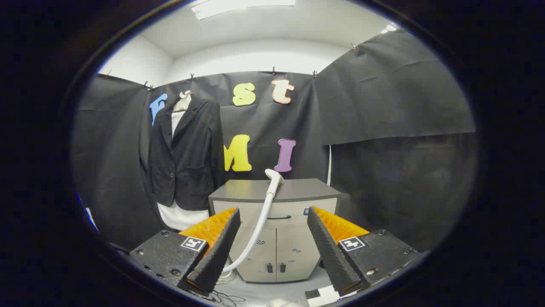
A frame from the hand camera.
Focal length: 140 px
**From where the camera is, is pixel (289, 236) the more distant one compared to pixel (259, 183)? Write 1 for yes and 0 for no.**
0

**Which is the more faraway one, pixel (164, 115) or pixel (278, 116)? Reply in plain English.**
Probably pixel (278, 116).

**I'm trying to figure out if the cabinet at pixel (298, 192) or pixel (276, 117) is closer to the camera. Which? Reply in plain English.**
The cabinet at pixel (298, 192), by the look of it.

